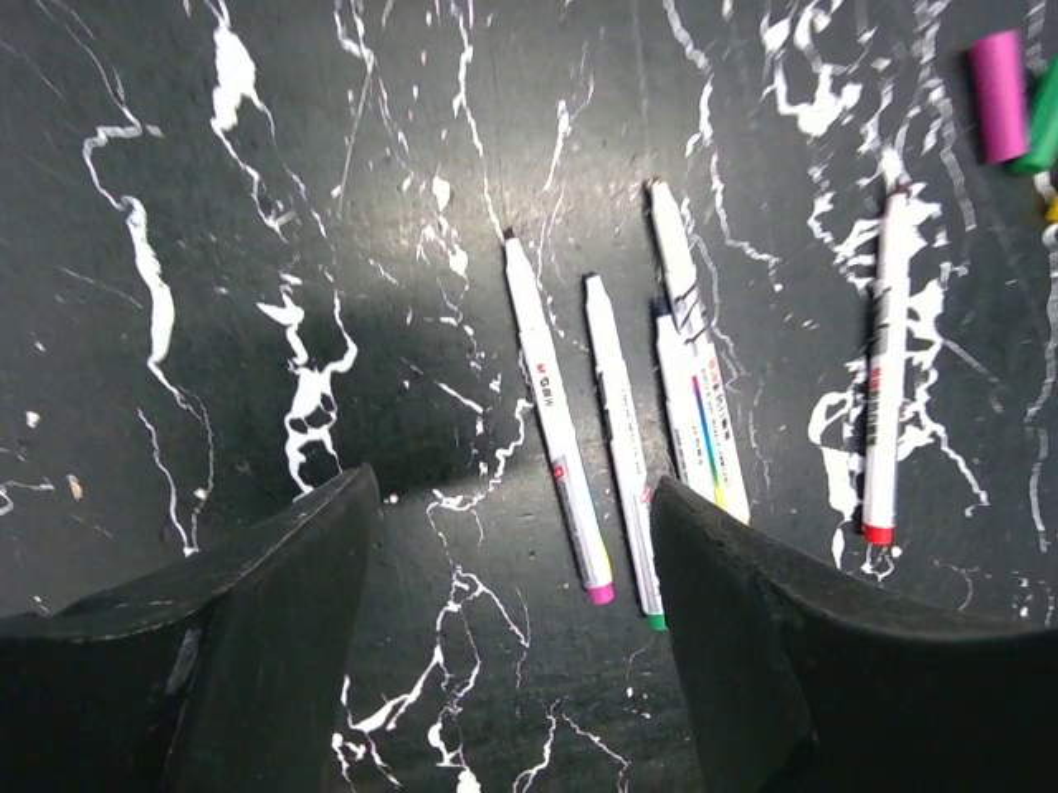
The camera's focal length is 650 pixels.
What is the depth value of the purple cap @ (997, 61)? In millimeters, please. From the viewpoint of this photo, the purple cap @ (997, 61) is 220 millimeters away.
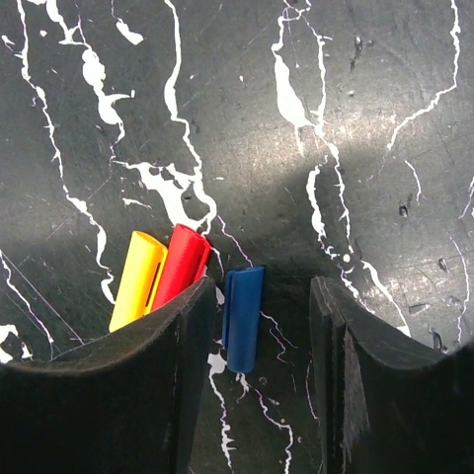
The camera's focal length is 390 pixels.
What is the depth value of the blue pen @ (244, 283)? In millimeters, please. From the viewpoint of this photo, the blue pen @ (244, 283) is 147 millimeters away.
